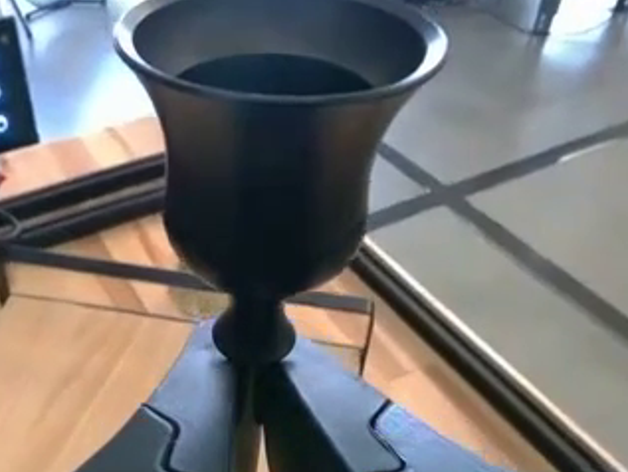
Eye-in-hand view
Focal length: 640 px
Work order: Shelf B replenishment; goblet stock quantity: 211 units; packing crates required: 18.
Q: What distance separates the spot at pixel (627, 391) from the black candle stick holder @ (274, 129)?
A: 5.8 ft
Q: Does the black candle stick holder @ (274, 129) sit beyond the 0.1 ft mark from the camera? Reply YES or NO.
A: YES
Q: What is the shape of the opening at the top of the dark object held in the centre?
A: The opening is round.
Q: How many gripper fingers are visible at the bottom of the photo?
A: Two fingers
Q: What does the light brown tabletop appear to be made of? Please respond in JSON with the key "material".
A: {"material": "wood"}
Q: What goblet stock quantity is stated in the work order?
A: The stated goblet stock quantity is 211 units.
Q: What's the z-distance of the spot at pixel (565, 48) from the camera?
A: 10.4 ft
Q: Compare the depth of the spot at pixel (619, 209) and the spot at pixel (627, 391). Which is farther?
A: the spot at pixel (619, 209)
